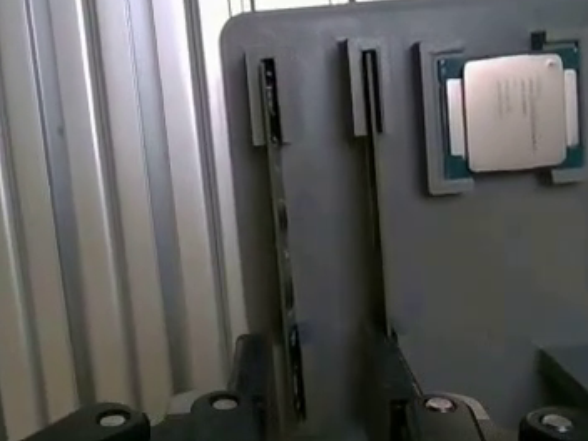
Let me know the depth of the ram at (286, 243). (in centimeters) Return JSON. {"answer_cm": 26.2}
Let me know the depth of the square processor chip at (513, 107). (in centimeters) Return JSON. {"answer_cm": 24.6}
Let me know the depth of the surface at (67, 35). (in centimeters) Return JSON. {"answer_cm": 25.2}
Let me know the depth of the surface at (400, 186). (in centimeters) Return JSON. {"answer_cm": 26.2}
Let me know the depth of the surface at (266, 92). (in centimeters) Return JSON. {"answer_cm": 22.9}
Let me know the depth of the surface at (107, 259). (in centimeters) Return JSON. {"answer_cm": 26.8}
Give the depth of the surface at (460, 219) relative to the camera. (in centimeters) Return JSON. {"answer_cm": 26.6}
Camera distance of the surface at (246, 156) (centimeters)? Return JSON. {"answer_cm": 26.1}
